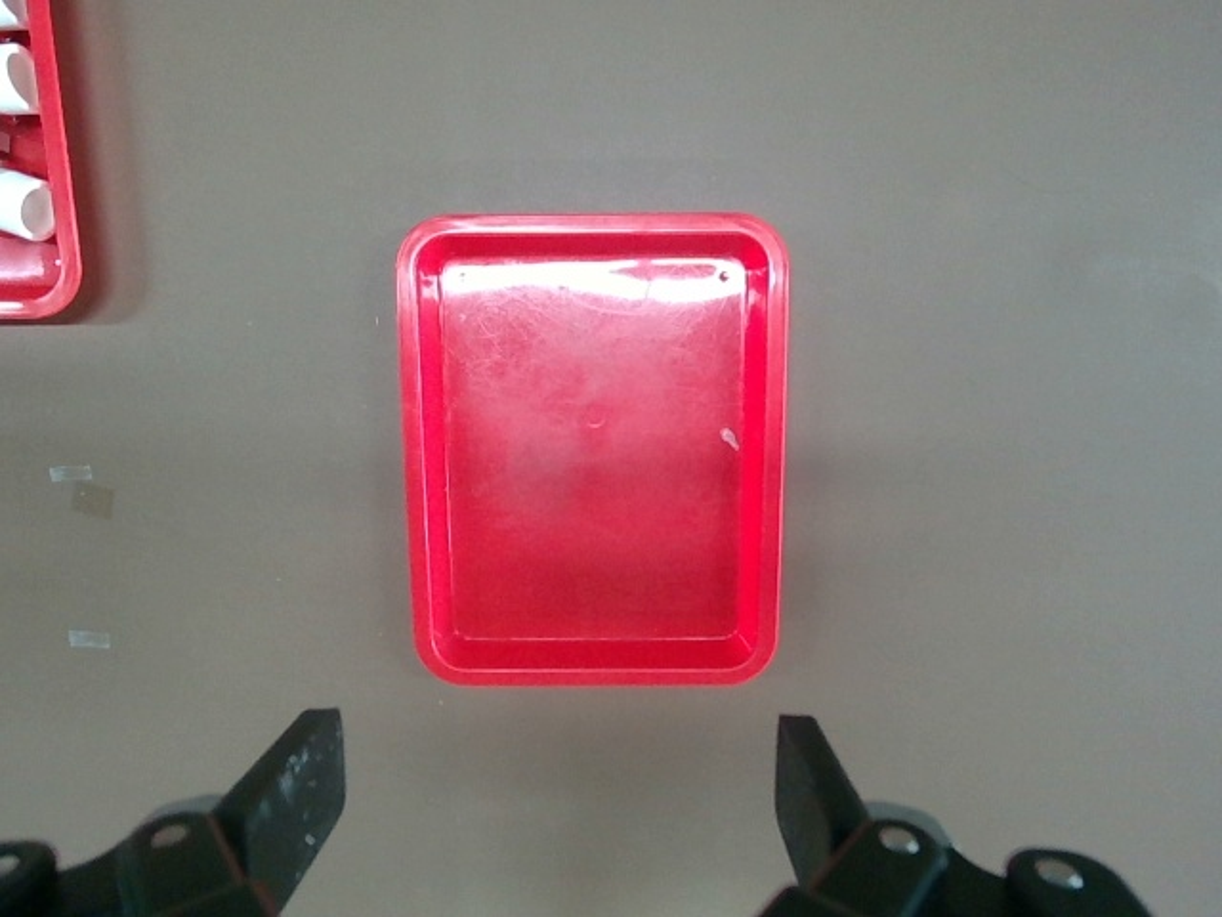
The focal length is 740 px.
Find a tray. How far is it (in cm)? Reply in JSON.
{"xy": [594, 449], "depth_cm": 54.5}
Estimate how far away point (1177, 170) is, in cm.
51.1
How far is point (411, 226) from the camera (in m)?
0.52
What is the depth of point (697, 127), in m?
0.51
